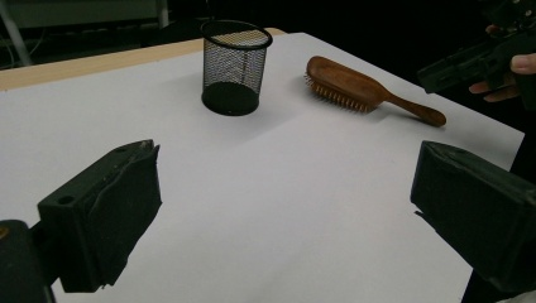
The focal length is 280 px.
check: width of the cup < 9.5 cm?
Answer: Yes
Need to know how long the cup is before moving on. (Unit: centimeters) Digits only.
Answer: 12.8
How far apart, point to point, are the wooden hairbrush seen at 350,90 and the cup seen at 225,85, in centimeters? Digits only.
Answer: 19.3
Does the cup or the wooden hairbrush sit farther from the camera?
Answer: wooden hairbrush
